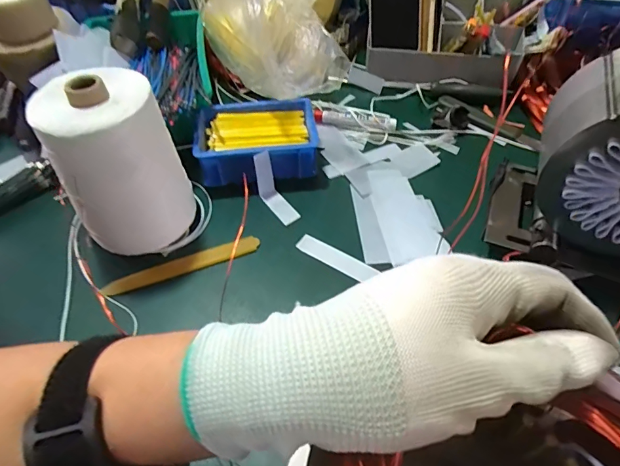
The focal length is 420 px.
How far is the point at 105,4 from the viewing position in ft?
2.071

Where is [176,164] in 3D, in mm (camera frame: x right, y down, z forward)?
(-139, -72, 442)

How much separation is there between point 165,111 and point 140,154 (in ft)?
0.357

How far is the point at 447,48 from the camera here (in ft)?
2.047

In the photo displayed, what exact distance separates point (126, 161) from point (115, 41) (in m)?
0.291

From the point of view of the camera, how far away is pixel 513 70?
603mm

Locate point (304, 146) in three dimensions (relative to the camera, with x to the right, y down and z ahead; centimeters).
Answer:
(-0.7, -10.3, 50.1)

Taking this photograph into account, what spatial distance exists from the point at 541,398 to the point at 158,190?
0.385 m

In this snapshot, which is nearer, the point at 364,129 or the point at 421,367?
the point at 421,367

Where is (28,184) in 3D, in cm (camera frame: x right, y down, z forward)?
(-33.0, -5.7, 49.6)

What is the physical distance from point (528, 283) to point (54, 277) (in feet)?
1.795

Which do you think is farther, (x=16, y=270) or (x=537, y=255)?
(x=16, y=270)

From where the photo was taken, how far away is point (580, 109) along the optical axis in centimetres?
35.0

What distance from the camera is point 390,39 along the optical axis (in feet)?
2.035

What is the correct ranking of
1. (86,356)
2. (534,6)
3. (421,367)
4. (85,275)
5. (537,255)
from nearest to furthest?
1. (421,367)
2. (86,356)
3. (537,255)
4. (85,275)
5. (534,6)

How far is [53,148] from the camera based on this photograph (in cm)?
35.0

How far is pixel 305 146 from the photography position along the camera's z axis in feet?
1.641

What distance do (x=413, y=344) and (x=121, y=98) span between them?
0.334 m

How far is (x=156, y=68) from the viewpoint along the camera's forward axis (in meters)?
0.555

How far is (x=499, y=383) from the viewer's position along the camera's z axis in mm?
145

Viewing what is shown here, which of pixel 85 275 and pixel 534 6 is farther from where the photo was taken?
pixel 534 6

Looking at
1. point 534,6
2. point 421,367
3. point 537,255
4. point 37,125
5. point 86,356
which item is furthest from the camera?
point 534,6

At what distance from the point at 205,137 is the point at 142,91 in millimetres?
155
